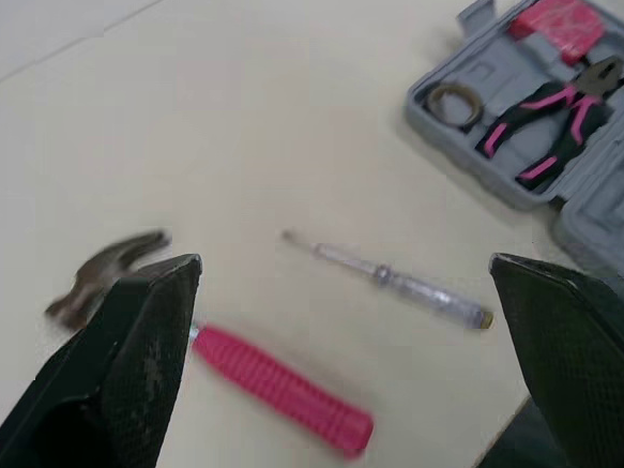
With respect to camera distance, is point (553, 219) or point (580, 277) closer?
point (580, 277)

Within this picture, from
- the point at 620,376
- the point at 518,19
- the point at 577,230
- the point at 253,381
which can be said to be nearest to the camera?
the point at 620,376

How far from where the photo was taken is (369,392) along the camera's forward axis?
0.745 ft

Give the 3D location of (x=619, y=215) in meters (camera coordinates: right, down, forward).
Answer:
(0.199, -0.012, 0.268)

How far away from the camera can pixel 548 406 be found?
0.08m

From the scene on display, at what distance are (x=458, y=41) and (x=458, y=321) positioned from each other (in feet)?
0.77

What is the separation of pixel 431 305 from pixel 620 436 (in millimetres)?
189

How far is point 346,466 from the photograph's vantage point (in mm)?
212

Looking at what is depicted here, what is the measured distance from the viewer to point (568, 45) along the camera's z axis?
1.048 feet

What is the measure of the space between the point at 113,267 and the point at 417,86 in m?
0.23

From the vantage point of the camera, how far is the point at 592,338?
6.6 centimetres

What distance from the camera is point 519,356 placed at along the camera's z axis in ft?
0.29

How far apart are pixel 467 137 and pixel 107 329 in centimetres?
28.3

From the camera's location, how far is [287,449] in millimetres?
212

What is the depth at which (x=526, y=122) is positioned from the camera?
11.62 inches

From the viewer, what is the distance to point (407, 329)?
0.24 m

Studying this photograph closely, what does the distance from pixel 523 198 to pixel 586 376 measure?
0.729ft

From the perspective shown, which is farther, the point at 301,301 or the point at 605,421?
the point at 301,301

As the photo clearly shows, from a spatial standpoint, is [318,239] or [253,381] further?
[318,239]

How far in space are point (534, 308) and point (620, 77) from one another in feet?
1.07

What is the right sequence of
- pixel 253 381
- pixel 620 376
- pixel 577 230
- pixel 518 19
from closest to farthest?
pixel 620 376 < pixel 253 381 < pixel 577 230 < pixel 518 19

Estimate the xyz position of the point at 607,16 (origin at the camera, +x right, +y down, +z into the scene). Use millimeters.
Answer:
(242, -178, 337)

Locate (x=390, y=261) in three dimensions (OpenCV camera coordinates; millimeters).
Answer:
(48, 17, 259)
